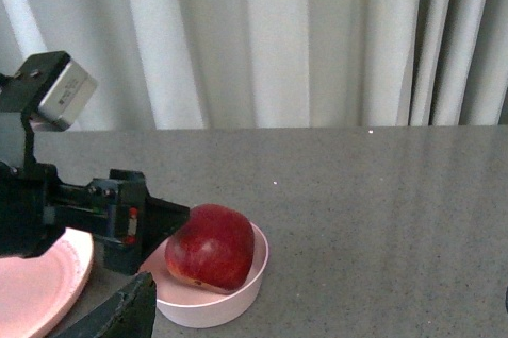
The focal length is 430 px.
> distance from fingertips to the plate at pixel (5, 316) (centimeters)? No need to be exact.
40
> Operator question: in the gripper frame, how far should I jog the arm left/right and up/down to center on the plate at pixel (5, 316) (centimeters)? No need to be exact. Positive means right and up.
-27, -22
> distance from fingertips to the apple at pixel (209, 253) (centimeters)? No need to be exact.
27
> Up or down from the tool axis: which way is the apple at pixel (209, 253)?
down
